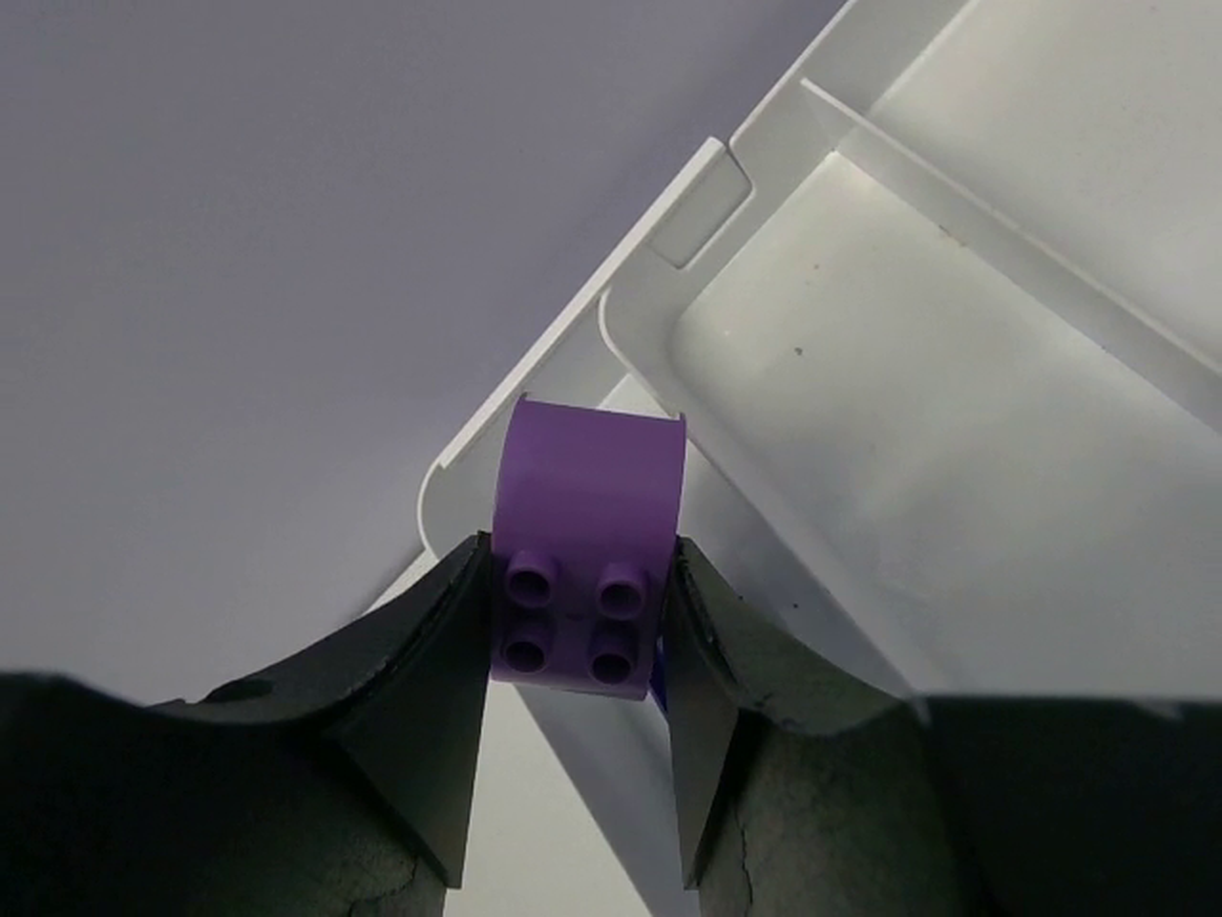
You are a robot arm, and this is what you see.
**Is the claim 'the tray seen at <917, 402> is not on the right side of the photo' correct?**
no

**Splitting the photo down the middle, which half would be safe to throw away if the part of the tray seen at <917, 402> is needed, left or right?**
left

